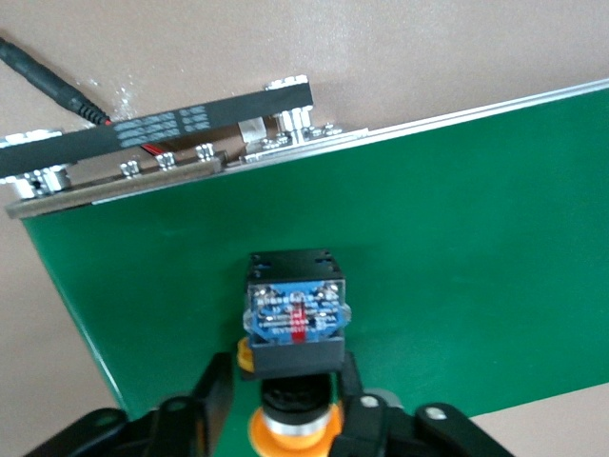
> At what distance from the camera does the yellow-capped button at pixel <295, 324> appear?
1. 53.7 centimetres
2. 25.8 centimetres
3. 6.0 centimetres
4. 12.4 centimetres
4.
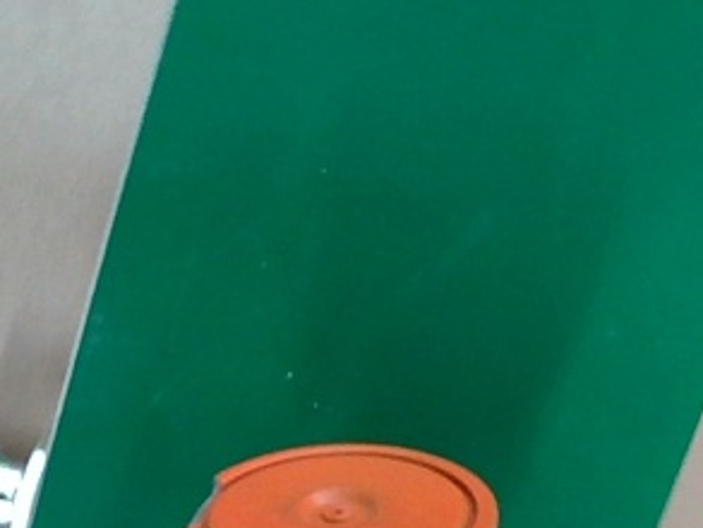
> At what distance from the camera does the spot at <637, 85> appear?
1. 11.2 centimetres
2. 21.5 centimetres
2.
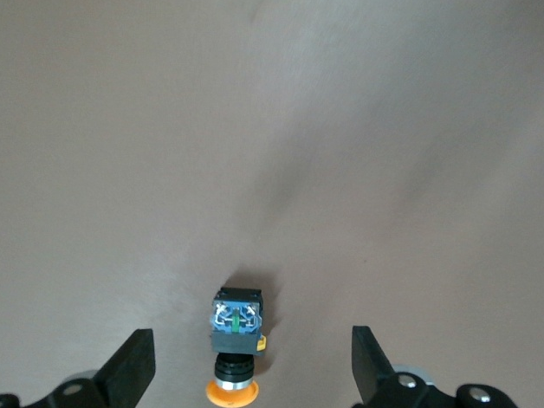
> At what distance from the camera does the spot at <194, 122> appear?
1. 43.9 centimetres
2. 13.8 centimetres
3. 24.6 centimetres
3.
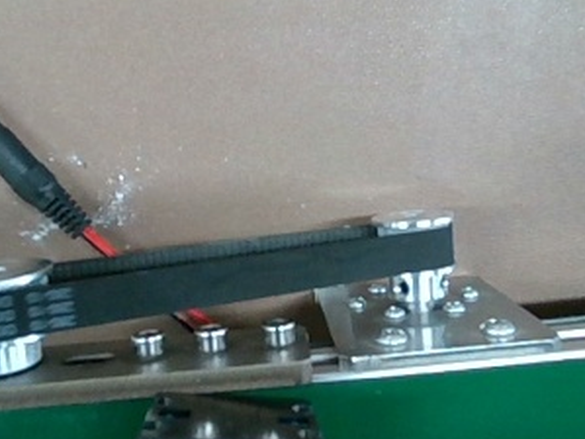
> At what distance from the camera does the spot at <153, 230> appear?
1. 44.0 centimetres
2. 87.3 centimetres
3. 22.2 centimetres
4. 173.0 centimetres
3.
